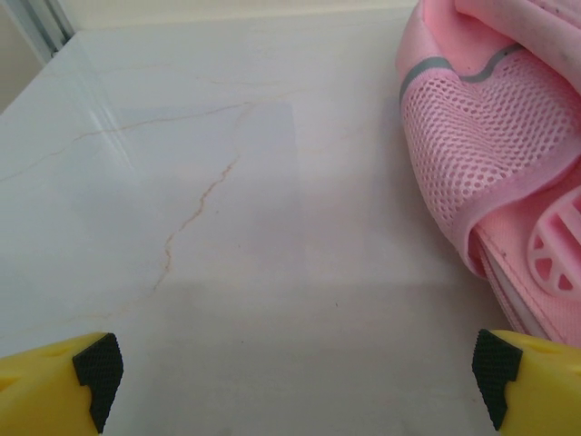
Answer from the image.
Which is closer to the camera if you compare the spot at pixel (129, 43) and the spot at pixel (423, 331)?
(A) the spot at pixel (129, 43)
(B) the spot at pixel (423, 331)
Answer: (B) the spot at pixel (423, 331)
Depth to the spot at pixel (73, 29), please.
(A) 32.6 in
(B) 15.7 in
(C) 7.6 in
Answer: (B) 15.7 in
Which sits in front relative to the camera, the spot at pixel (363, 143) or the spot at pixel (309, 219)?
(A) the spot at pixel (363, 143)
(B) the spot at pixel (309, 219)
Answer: (B) the spot at pixel (309, 219)
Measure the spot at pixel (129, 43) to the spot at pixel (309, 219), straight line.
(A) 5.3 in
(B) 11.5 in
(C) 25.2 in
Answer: (B) 11.5 in
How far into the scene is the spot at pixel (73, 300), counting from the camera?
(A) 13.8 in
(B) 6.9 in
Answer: (B) 6.9 in
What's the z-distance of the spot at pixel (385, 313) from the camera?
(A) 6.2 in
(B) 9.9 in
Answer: (A) 6.2 in
